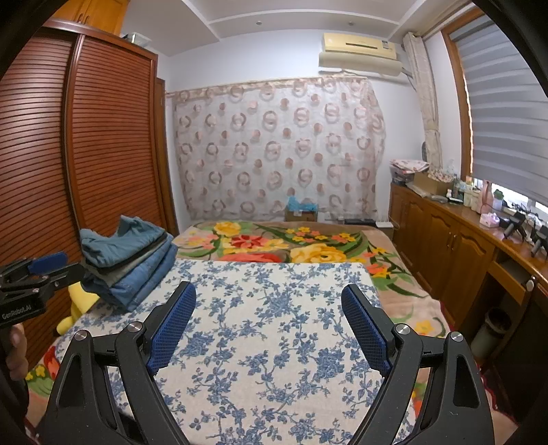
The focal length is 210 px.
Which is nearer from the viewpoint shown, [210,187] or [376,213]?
[376,213]

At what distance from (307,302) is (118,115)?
4.254 ft

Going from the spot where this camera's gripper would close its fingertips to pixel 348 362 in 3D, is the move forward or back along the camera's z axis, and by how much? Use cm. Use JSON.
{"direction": "forward", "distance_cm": 14.1}

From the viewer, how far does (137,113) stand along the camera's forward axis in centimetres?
100.4

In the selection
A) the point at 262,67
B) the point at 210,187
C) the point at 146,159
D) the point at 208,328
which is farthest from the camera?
the point at 210,187

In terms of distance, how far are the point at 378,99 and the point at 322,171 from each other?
41.14 inches

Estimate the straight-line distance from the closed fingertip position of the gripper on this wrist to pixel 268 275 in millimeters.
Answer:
407

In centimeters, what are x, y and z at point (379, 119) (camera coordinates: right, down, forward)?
(115.0, -111.0, 176.5)

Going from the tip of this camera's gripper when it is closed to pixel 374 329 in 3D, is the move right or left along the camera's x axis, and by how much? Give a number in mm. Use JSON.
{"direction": "right", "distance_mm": 43}

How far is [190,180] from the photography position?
2.29 meters

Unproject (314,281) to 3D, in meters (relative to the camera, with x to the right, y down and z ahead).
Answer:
(0.111, 0.132, 0.488)

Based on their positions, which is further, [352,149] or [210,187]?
[210,187]

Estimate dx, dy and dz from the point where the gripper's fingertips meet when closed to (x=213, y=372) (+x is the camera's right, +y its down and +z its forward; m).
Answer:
(-0.089, 0.195, 0.138)

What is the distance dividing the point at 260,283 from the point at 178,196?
221.8cm

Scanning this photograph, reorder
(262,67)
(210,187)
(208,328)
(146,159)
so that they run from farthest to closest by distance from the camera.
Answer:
(210,187) > (262,67) > (146,159) > (208,328)

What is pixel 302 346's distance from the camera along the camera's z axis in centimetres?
31.5

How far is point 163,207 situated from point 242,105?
1.34 meters

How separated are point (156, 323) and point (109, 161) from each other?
118.6 cm

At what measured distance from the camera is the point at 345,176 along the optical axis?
2036 millimetres

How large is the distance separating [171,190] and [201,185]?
366 mm

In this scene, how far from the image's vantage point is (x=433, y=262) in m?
1.21

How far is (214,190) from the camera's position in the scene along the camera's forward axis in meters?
2.30

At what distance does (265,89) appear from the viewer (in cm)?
184.0

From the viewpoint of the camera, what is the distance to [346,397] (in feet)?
0.69

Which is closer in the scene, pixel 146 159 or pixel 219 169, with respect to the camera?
pixel 146 159

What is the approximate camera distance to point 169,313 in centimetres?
8.2

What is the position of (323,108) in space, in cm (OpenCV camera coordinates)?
(55.4, -119.0, 183.4)
